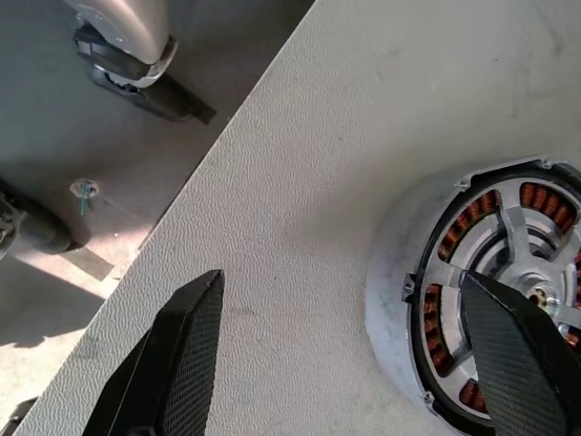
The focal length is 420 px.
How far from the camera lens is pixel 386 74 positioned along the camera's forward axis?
0.443ft

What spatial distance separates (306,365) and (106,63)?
427mm

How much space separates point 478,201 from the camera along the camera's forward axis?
12.7 centimetres

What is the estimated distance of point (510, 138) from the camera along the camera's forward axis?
151 mm

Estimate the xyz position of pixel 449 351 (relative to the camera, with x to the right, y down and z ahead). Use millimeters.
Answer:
(49, 41, 126)

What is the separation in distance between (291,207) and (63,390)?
0.257ft

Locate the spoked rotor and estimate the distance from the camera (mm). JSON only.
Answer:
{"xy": [522, 276], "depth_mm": 128}

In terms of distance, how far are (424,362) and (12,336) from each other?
0.835 metres

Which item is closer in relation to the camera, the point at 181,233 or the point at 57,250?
the point at 181,233

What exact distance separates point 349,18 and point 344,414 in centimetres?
12.5

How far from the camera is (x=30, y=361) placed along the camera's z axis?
750 millimetres

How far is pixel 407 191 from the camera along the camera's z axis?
0.138 meters

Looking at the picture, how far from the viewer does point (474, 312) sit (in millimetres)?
101

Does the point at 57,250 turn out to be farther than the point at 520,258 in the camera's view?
Yes

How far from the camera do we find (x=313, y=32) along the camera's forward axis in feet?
0.418

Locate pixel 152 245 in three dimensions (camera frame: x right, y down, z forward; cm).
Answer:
(-3.8, 0.8, 11.5)

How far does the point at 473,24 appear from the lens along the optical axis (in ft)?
0.477
